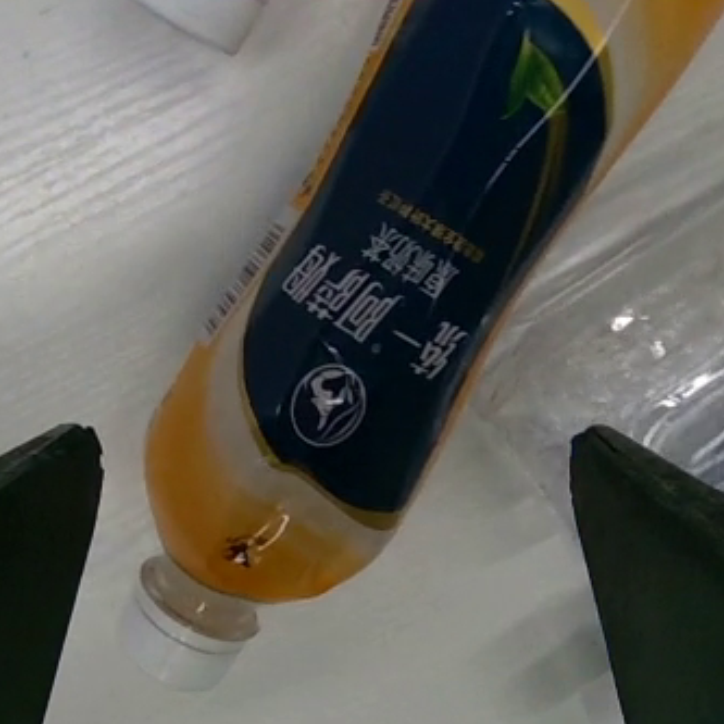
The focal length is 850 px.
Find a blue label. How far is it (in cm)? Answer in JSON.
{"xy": [472, 146], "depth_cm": 16.7}
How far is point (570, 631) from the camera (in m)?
0.258
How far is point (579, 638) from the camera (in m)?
0.259
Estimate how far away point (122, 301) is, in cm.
22.3
